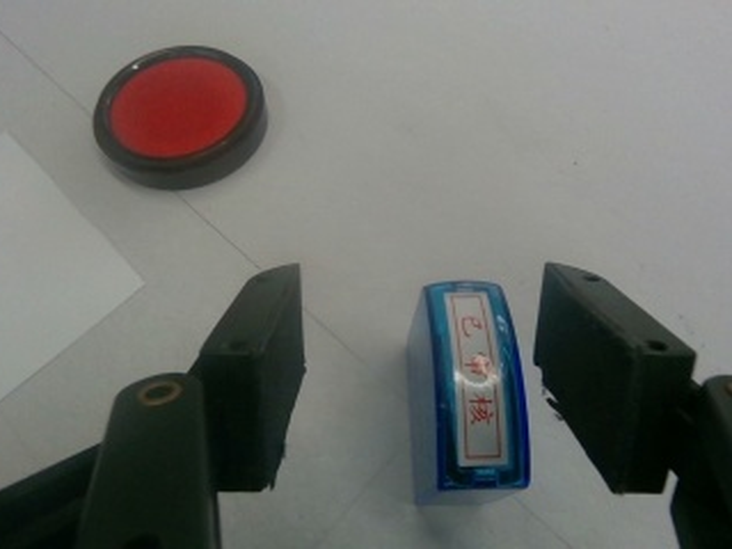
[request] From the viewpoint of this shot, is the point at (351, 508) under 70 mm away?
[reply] No.
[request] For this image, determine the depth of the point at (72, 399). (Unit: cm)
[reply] Approx. 16.4 cm.
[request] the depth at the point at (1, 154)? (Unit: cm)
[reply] Approx. 21.1 cm.
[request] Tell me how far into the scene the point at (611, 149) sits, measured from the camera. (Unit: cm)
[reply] Approx. 20.4 cm.
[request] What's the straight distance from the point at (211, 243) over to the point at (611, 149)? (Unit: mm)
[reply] Approx. 166 mm.
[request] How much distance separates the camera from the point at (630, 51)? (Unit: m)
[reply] Approx. 0.230 m.
